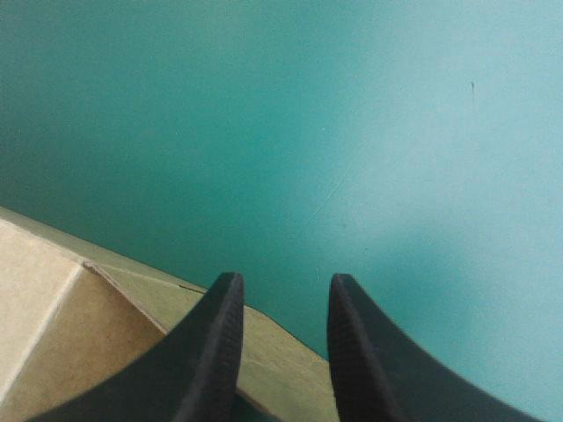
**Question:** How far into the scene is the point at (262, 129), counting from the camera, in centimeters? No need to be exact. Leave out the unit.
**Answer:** 31

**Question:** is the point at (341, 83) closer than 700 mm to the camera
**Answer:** Yep.

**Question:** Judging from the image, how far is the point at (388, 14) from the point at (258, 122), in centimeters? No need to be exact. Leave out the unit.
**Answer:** 12

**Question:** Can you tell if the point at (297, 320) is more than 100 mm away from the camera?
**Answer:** Yep.

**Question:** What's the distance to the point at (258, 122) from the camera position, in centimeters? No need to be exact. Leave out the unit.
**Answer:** 32

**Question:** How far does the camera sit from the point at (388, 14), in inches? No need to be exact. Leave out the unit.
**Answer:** 12

